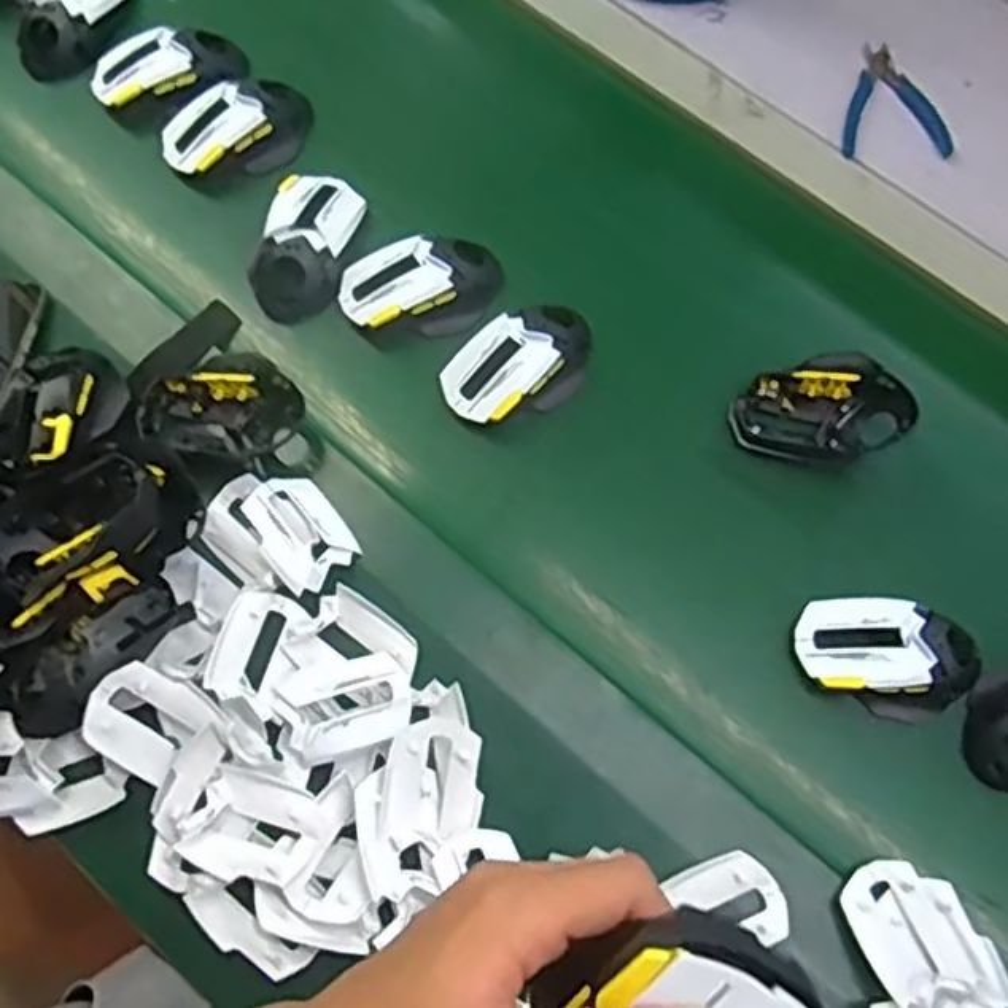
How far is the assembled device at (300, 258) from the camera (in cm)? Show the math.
Edge pixels: (331, 176), (275, 322)
Physical size across the line of sight: about 11.8 cm
Size in the image = sqrt((331 - 275)^2 + (322 - 176)^2) = 156 px
Focal length: about 980 px
Distance = focal length * physical size / size in the image = 980 * 11.8 / 156 = 74.1 cm
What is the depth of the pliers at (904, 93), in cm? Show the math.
Edge pixels: (866, 45), (950, 157)
Physical size across the line of sight: about 11.5 cm
Size in the image = sqrt((950 - 866)^2 + (157 - 45)^2) = 140 px
Distance = focal length * physical size / size in the image = 980 * 11.5 / 140 = 80.5 cm
